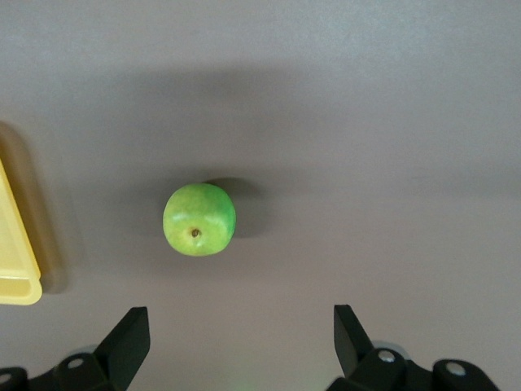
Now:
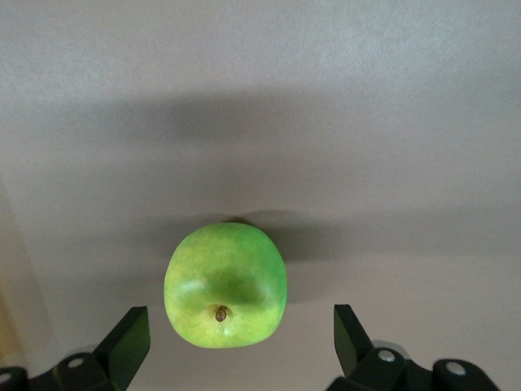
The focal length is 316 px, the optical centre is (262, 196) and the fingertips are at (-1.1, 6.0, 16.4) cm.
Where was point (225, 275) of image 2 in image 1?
[197, 210]
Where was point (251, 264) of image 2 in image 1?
[212, 205]
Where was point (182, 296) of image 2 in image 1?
[173, 221]
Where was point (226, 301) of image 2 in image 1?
[198, 225]
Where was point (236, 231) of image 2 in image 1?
[206, 187]
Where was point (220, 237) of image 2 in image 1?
[196, 189]
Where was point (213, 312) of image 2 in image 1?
[190, 231]
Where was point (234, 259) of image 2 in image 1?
[203, 202]
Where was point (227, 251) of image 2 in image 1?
[199, 197]
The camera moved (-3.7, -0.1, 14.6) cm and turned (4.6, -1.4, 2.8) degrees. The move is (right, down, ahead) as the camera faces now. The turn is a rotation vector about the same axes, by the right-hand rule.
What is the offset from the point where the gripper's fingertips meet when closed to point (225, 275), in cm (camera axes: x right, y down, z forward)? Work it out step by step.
In image 1: (197, 210)
Lens distortion: small
Without the rotation = (197, 210) rotated by (-4.6, 1.4, -2.8) degrees = (206, 238)
Disparity in y = 238 - 275 = -37 px
Pixels from centre = 238 - 196 = 42 px
Depth = (focal length × move down - pixels from centre × move ahead) / disparity = (316 × (-0.1) - 42 × 14.6) / (-37) = (-31.6 - 613.2) / (-37) = -644.8 / (-37) = 17.4 cm
Right of the camera = (x - centre x) × depth / focal length = (225 - 262) × 17.4 / 316 = -2.0 cm
Down from the camera = (y - centre y) × depth / focal length = (275 - 196) × 17.4 / 316 = 4.3 cm
Offset = (right, down, depth) - fingertips = (-2.0, 4.3, 17.4) - (-1.1, 6.0, 16.4) = (-0.9, -1.7, 1.0) cm
Is that point where the fingertips would close? maybe
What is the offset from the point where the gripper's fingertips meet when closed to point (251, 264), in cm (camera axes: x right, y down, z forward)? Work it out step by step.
In image 1: (212, 205)
Lens distortion: small
Without the rotation = (212, 205) rotated by (-4.6, 1.4, -2.8) degrees = (221, 233)
Disparity in y = 233 - 264 = -31 px
Pixels from centre = 233 - 196 = 37 px
Depth = (focal length × move down - pixels from centre × move ahead) / disparity = (316 × (-0.1) - 37 × 14.6) / (-31) = (-31.6 - 540.2) / (-31) = -571.8 / (-31) = 18.4 cm
Right of the camera = (x - centre x) × depth / focal length = (251 - 262) × 18.4 / 316 = -0.6 cm
Down from the camera = (y - centre y) × depth / focal length = (264 - 196) × 18.4 / 316 = 4.0 cm
Offset = (right, down, depth) - fingertips = (-0.6, 4.0, 18.4) - (-1.1, 6.0, 16.4) = (0.5, -2.0, 2.0) cm
Is that point where the fingertips would close? no
